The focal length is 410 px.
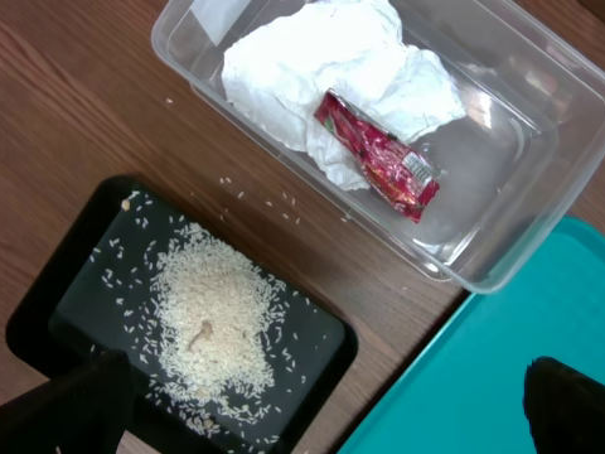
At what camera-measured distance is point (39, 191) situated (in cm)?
41.8

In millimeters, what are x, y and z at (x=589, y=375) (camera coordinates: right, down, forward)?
(281, 145, 377)

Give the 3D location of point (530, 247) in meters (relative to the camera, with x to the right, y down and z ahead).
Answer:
(0.163, 0.015, 0.281)

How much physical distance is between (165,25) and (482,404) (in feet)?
1.402

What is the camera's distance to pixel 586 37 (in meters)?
0.384

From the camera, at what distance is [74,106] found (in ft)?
1.368

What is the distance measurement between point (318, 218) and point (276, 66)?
0.479 feet

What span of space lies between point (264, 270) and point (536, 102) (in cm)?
29.8

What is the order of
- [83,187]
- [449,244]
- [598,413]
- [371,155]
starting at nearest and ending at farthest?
[598,413] < [371,155] < [449,244] < [83,187]

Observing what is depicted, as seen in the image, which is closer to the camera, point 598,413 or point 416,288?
point 598,413

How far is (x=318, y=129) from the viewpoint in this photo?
1.233ft

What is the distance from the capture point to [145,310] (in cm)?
40.5

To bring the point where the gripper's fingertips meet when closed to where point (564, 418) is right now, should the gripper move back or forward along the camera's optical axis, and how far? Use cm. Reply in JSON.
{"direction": "back", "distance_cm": 1.8}

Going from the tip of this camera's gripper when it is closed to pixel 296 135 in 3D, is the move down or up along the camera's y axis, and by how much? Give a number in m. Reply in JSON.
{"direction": "up", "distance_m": 0.118}

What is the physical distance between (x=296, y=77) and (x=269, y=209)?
12.6 cm

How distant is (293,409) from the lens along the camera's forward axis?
39.6 centimetres

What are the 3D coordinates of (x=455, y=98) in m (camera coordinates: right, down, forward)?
(0.141, -0.118, 0.367)

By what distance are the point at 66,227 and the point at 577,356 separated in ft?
1.695

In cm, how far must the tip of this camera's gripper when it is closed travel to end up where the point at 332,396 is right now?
32.8

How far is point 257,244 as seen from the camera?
0.402 m

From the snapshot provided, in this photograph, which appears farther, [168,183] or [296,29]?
[168,183]

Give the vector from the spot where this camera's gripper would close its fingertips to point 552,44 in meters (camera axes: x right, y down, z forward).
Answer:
(0.176, -0.167, 0.189)

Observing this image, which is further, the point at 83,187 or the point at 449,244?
the point at 83,187

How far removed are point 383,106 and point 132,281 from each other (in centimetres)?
28.9

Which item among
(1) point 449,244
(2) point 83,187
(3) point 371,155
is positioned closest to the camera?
(3) point 371,155

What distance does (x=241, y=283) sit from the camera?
0.399 meters

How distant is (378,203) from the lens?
38.5 centimetres
